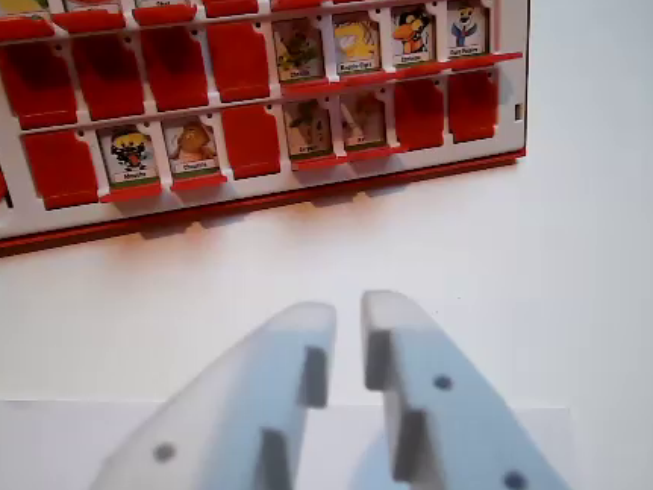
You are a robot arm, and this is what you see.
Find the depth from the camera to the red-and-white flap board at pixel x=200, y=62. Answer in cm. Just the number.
25.6
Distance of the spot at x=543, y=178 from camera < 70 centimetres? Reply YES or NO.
YES
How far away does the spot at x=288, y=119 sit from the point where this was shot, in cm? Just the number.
28.1
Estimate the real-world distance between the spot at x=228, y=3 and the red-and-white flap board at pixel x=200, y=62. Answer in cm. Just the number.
3.0
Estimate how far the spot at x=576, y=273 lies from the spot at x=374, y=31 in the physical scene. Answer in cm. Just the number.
16.7
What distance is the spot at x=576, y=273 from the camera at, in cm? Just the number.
28.6
